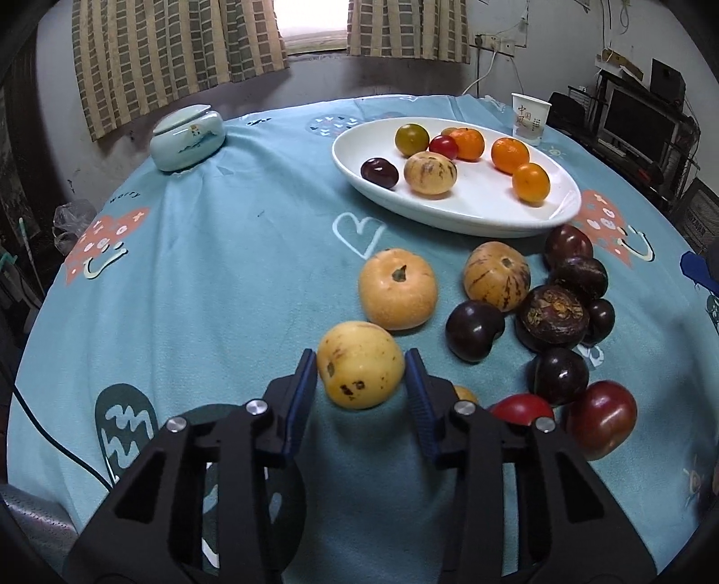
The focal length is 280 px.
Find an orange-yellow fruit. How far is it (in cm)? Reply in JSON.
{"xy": [398, 289], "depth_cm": 13.7}
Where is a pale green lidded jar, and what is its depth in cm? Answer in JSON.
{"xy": [187, 137], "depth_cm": 31.2}
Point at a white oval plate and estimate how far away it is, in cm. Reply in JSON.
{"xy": [477, 207], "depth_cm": 21.6}
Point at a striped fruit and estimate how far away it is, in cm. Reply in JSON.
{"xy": [497, 275], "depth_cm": 13.5}
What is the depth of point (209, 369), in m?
0.132
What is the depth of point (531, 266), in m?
0.176
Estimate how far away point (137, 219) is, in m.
0.251
